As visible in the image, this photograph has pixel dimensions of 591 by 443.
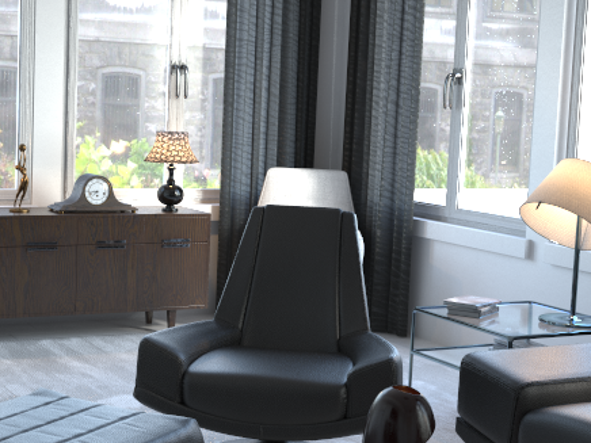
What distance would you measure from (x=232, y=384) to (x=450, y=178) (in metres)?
2.66

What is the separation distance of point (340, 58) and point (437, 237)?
1360mm

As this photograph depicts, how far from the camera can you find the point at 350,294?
4148 millimetres

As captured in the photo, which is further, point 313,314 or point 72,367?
point 72,367

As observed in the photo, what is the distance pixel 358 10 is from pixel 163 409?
3.36 m

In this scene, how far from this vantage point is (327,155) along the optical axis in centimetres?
684

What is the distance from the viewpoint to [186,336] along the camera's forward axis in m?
3.90

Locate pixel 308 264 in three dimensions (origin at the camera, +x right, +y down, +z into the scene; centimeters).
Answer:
(4, 15, 420)

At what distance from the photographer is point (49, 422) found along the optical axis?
9.78 feet

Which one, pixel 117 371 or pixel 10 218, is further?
pixel 10 218

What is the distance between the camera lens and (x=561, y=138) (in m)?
5.32

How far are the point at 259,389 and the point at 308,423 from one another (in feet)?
0.59

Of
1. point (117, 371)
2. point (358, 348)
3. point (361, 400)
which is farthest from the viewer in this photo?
point (117, 371)

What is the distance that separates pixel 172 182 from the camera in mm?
5981

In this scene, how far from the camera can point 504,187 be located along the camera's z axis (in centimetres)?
570

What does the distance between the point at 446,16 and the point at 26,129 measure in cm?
218

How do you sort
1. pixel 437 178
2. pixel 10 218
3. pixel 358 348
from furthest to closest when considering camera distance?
pixel 437 178 → pixel 10 218 → pixel 358 348

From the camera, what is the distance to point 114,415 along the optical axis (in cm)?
307

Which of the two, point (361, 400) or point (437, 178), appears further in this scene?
point (437, 178)

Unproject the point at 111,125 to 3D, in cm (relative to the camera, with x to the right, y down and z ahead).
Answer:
(-96, -50, 621)

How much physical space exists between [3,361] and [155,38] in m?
1.98

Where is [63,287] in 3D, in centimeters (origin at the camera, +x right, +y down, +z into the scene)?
(-110, 31, 564)

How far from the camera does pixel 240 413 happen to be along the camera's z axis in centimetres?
364
